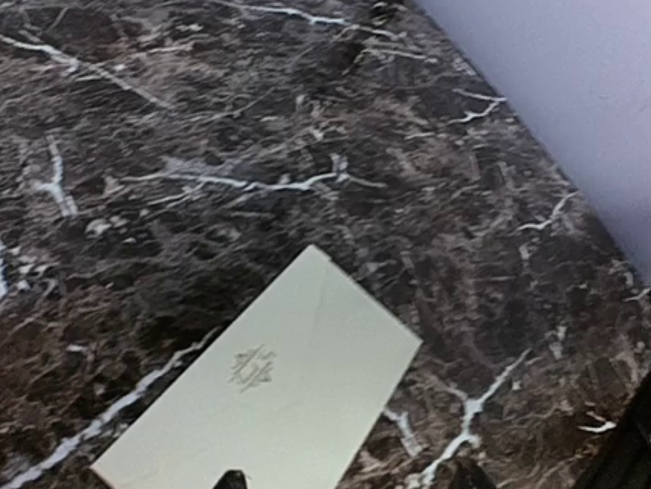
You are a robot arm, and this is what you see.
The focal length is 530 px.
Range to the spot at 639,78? The spot at 639,78 lies at roughly 625 mm from the camera.
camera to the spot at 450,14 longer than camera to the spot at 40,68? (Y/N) Y
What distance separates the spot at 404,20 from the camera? The depth at the spot at 404,20 is 711 mm.
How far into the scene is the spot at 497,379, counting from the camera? Seen from the camera, the spot at 497,379 lies at a depth of 398 mm.
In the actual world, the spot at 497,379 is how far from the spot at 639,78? The direct distance between the spot at 497,379 and the spot at 639,78 works out to 512 mm.
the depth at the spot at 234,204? The estimated depth of the spot at 234,204 from the camera is 375 mm.
